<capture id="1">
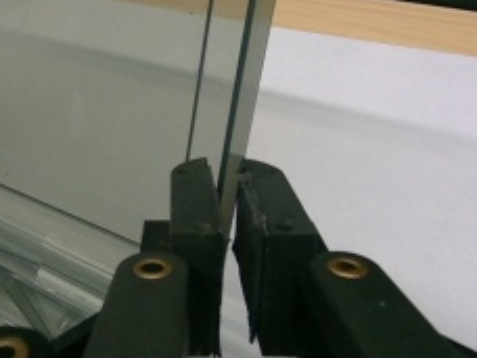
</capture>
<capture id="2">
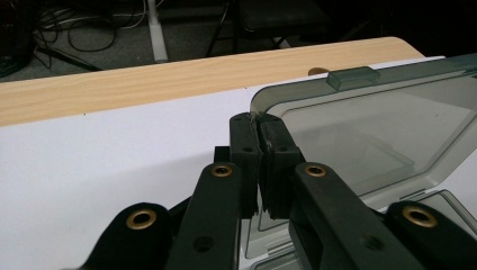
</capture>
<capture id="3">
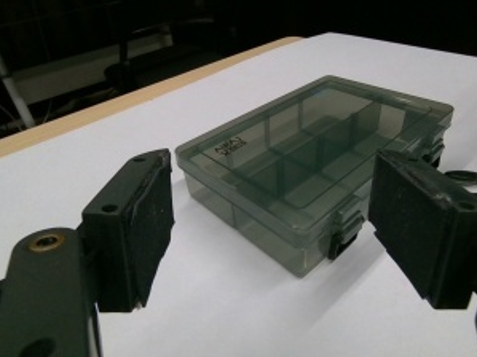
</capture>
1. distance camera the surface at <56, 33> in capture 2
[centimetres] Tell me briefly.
133.7 cm or so.
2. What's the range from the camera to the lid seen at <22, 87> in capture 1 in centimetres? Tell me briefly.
Roughly 11.5 cm from the viewpoint.
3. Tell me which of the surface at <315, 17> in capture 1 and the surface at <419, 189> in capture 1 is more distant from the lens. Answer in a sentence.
It's the surface at <315, 17> in capture 1.
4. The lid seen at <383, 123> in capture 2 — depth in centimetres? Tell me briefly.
Around 16.1 cm.
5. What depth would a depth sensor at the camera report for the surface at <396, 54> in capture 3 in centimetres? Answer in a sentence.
It's roughly 53.0 cm from the lens.
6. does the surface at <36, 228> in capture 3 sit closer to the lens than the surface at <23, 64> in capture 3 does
Yes.
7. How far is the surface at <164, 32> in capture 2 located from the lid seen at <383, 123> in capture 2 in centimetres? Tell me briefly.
About 156.7 cm, straight-line.
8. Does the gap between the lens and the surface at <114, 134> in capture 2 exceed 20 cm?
Yes.
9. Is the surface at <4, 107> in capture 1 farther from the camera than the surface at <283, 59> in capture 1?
No.
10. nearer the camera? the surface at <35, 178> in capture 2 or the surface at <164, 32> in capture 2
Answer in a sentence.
It looks like the surface at <35, 178> in capture 2 is nearer.
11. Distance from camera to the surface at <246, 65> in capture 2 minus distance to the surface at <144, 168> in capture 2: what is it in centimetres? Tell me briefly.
About 15.1 cm.
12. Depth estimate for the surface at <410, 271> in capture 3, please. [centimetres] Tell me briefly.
8.4 cm, roughly.
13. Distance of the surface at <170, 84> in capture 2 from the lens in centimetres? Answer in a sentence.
The depth is 35.0 cm.
